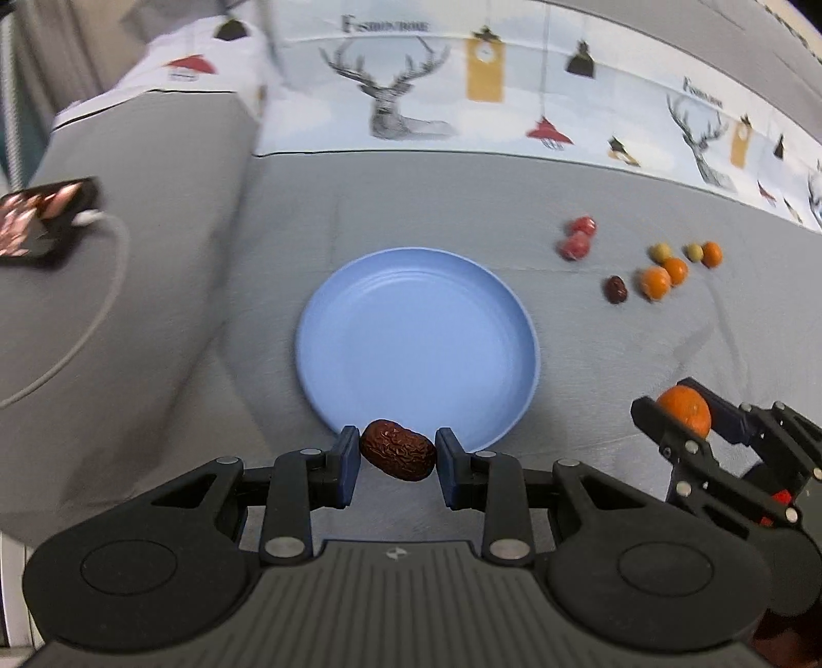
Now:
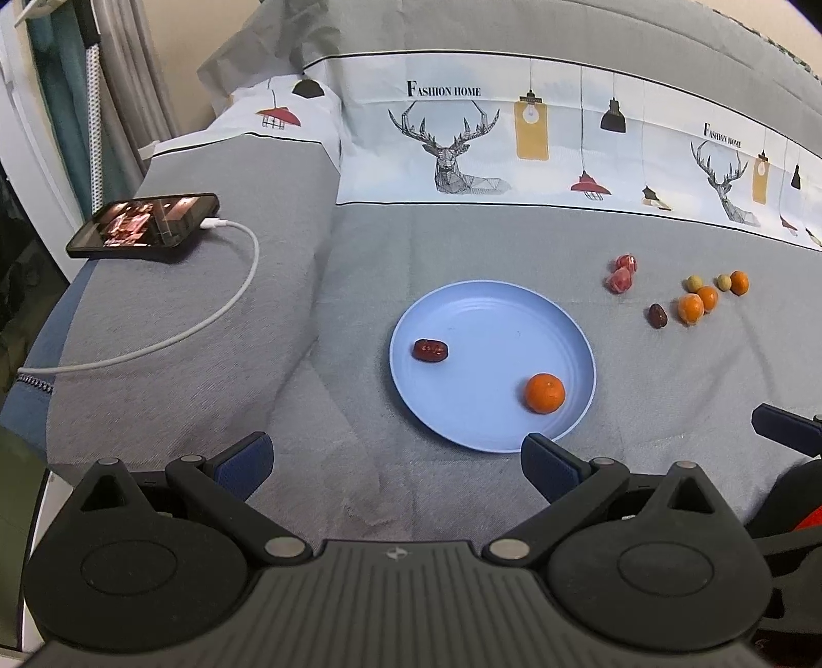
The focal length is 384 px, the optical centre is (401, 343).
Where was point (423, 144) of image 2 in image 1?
[358, 84]
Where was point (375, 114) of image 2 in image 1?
[306, 53]
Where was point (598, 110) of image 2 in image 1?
[564, 52]
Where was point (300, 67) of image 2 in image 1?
[227, 6]
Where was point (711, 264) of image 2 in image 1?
[681, 230]
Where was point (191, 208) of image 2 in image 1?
[71, 200]
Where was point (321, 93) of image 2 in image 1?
[245, 34]
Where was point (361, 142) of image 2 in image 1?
[290, 84]
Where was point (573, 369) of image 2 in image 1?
[512, 352]
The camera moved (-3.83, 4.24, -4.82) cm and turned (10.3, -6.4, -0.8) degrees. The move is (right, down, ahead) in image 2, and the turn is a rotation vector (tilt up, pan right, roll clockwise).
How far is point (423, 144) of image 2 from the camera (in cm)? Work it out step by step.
Same point in image 1: (358, 84)
Lens distortion: too large to triangulate
Estimated depth ≈ 58.8 cm
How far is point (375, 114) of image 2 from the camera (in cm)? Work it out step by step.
Same point in image 1: (306, 53)
Lens distortion: too large to triangulate
Estimated depth ≈ 55.8 cm
